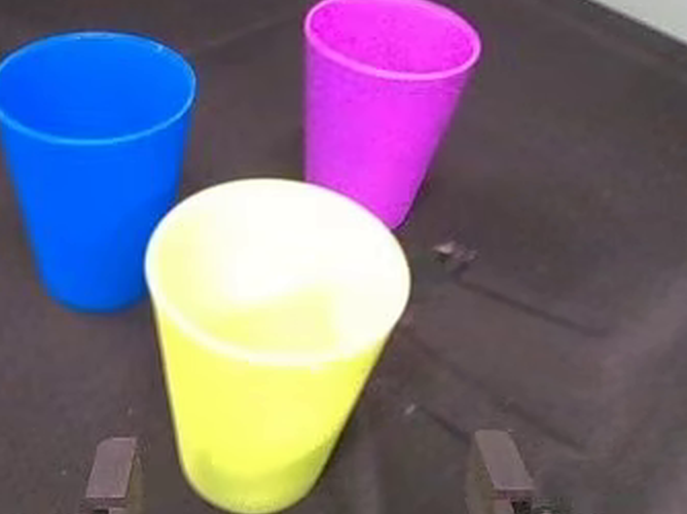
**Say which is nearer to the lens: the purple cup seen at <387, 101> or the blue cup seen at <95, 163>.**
blue cup

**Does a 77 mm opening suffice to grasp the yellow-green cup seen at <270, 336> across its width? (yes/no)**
yes

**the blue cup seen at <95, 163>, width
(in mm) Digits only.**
53

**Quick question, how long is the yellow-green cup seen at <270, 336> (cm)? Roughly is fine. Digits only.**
9

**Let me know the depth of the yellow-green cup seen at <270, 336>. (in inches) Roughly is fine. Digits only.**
9

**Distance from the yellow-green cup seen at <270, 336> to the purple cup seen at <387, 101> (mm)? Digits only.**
95

